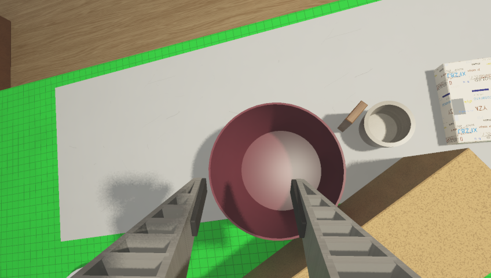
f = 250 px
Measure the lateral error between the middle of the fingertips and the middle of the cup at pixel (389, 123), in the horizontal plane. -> 131mm.
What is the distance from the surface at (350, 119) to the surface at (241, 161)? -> 135mm.
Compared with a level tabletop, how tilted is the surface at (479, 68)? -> 0 deg.
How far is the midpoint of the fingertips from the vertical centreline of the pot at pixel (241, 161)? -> 12mm.
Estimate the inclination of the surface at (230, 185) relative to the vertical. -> 8 deg.
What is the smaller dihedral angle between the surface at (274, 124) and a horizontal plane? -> 80 deg.
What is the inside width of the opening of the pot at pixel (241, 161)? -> 117mm.
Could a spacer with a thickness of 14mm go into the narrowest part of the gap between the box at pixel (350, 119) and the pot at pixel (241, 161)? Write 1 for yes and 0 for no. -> 1
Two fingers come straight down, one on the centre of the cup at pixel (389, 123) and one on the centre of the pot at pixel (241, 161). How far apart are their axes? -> 122mm.
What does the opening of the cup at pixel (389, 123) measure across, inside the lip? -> 39mm.
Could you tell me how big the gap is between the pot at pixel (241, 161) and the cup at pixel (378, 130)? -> 42mm.
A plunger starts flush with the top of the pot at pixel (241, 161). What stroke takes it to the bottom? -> 83mm.
